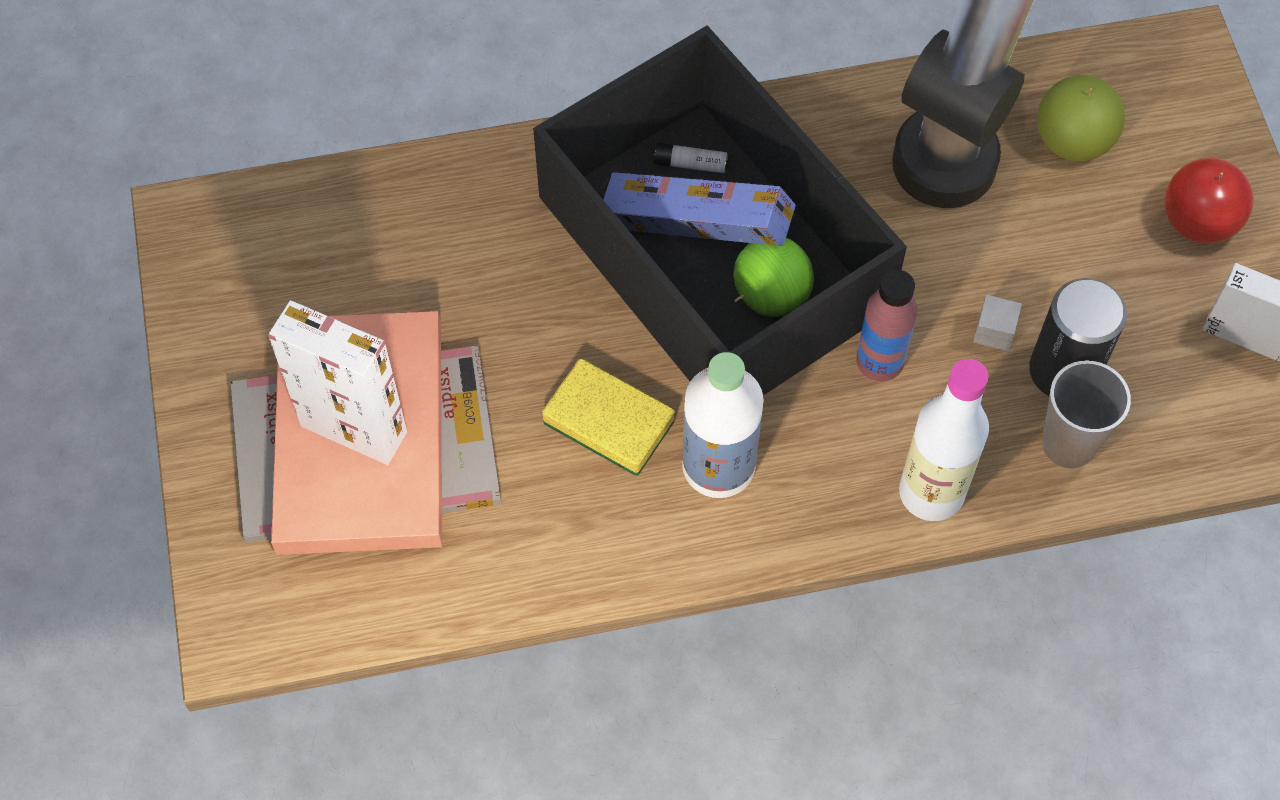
Work out how much farther pixel (115, 746) lies from the camera than the box at (701, 208) does.
A. 0.29 meters
B. 0.06 meters
C. 0.63 meters
D. 0.13 meters
C. 0.63 meters
Work out how much farther pixel (65, 111) lies from the camera than the can at (1077, 329) does.
A. 1.14 meters
B. 0.76 meters
A. 1.14 meters
From the camera's viewpoint, is pixel (769, 76) closer in than the bottle at (721, 427)?
A. No
B. Yes
A. No
